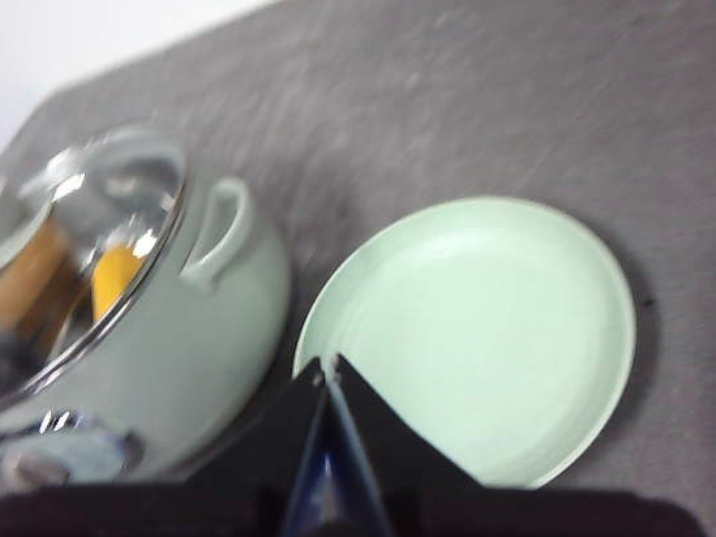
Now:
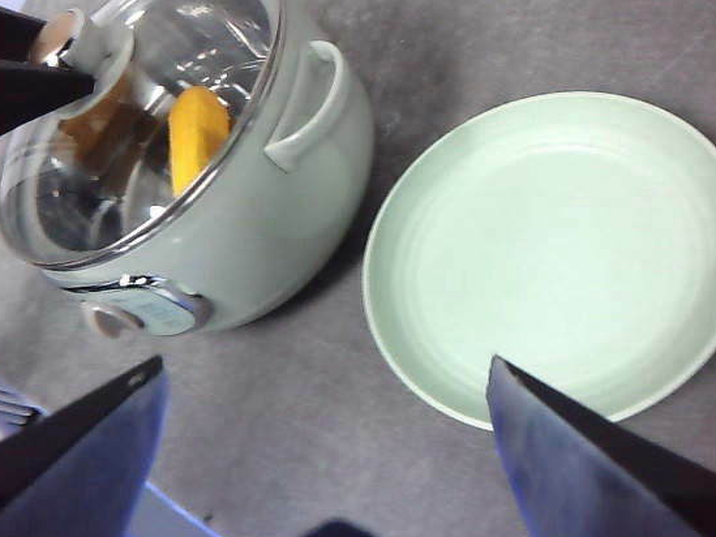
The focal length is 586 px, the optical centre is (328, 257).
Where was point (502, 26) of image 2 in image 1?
[390, 167]
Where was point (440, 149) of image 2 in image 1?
[349, 267]
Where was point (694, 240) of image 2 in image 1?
[580, 306]
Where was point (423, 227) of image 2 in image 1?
[344, 340]
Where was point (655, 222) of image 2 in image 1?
[544, 297]
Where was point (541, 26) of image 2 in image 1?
[421, 162]
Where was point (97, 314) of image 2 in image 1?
[18, 469]
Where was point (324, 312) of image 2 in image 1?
hidden
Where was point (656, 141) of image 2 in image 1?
[528, 230]
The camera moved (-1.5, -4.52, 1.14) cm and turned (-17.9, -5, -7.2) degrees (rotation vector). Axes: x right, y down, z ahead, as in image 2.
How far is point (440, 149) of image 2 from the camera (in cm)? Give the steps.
In image 1: (349, 267)
Lens distortion: small
Without the rotation = (349, 267) rotated by (17.9, 5, 7.2) degrees = (413, 85)
Disparity in y = 85 - 149 = -64 px
Pixels from centre = 85 - 257 = -172 px
Depth = (focal length · move down - pixels from centre · move ahead) / disparity = (586 · (-4.52) - (-172) · 1.14) / (-64) = (-2648.72 - (-196.08)) / (-64) = -2452.64 / (-64) = 38.3 cm
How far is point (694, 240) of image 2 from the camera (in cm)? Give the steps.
In image 1: (580, 306)
Lens distortion: small
Without the rotation = (580, 306) rotated by (17.9, 5, 7.2) degrees = (651, 156)
Disparity in y = 156 - 240 = -84 px
Pixels from centre = 156 - 257 = -101 px
Depth = (focal length · move down - pixels from centre · move ahead) / disparity = (586 · (-4.52) - (-101) · 1.14) / (-84) = (-2648.72 - (-115.14)) / (-84) = -2533.58 / (-84) = 30.2 cm
